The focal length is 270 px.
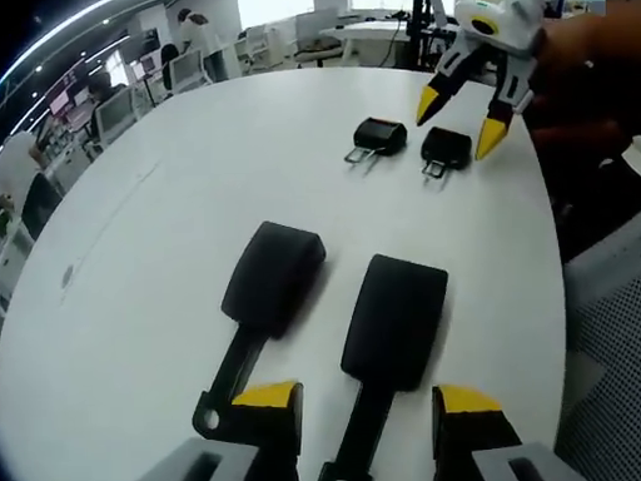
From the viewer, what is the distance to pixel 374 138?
26.1 cm

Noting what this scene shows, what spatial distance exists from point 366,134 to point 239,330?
223 mm

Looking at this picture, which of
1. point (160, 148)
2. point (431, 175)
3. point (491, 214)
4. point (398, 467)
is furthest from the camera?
point (160, 148)

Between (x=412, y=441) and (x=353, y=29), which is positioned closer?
(x=412, y=441)

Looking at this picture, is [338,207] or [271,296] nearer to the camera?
[271,296]

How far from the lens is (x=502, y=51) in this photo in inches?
7.00

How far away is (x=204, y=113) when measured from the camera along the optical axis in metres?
0.454

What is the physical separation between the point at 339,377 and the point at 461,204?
175mm

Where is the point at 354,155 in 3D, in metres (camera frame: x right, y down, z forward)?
(0.034, -0.089, 0.268)

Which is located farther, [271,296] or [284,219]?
[284,219]

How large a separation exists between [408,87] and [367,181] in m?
0.288

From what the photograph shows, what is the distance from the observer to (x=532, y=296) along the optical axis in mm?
146

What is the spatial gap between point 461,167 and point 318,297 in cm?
19.7

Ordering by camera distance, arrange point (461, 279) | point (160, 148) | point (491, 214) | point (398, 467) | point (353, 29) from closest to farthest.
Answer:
point (398, 467), point (461, 279), point (491, 214), point (160, 148), point (353, 29)

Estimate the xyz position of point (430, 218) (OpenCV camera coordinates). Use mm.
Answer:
(90, -19, 205)

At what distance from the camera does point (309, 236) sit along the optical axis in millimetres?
179

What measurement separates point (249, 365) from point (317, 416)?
2.12 inches

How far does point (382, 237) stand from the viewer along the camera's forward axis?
0.201 m

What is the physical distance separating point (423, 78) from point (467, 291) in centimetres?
46.4

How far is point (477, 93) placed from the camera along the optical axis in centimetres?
37.7

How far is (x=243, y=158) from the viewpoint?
0.303 metres

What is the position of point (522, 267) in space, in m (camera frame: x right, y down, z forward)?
(0.156, 0.019, 0.162)

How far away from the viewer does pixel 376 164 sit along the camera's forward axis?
10.17 inches
